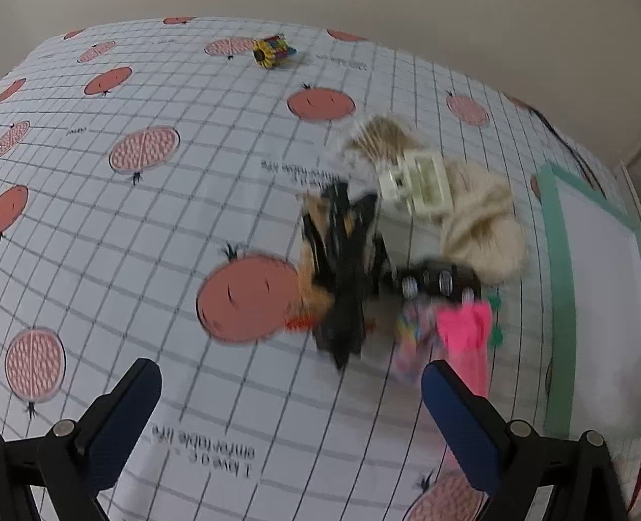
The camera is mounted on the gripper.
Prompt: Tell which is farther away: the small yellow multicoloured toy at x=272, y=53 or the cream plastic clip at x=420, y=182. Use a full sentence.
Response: Between the small yellow multicoloured toy at x=272, y=53 and the cream plastic clip at x=420, y=182, the one lying at greater depth is the small yellow multicoloured toy.

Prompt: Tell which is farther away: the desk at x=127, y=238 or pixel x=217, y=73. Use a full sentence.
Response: Between the desk at x=127, y=238 and pixel x=217, y=73, the one lying at greater depth is pixel x=217, y=73.

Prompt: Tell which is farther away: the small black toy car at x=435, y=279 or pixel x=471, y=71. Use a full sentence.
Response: Between the small black toy car at x=435, y=279 and pixel x=471, y=71, the one lying at greater depth is pixel x=471, y=71.

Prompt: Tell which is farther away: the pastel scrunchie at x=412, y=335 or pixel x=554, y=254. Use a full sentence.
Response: Between the pastel scrunchie at x=412, y=335 and pixel x=554, y=254, the one lying at greater depth is pixel x=554, y=254.

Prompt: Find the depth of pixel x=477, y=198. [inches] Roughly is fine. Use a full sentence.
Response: Pixel x=477, y=198 sits 9 inches from the camera.

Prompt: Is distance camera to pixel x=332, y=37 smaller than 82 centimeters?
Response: Yep

